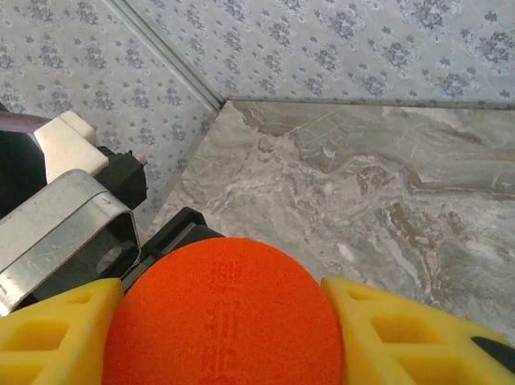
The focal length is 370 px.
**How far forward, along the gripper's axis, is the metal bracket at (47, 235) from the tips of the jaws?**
0.9 centimetres

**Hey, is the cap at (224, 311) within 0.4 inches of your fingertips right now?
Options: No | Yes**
No

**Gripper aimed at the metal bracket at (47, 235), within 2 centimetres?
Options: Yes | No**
No

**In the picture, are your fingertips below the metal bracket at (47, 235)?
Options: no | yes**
yes

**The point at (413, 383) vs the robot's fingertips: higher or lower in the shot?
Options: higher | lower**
lower

